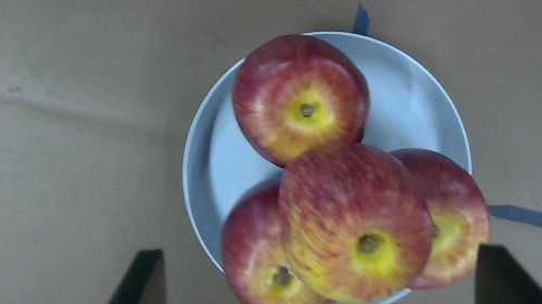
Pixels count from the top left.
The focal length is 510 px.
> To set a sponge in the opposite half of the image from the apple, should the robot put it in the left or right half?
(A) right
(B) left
(B)
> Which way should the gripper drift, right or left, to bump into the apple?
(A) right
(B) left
(A)
